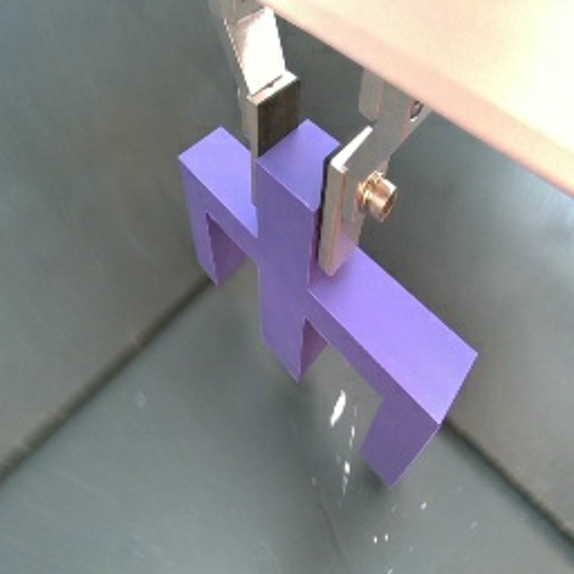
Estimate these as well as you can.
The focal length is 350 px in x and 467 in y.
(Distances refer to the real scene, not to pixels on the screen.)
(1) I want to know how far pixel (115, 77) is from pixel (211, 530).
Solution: 8.6 inches
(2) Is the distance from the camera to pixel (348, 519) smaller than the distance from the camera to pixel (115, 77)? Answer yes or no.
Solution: yes
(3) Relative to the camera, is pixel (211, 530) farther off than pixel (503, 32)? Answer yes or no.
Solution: yes
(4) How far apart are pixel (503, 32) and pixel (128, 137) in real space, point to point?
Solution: 8.9 inches
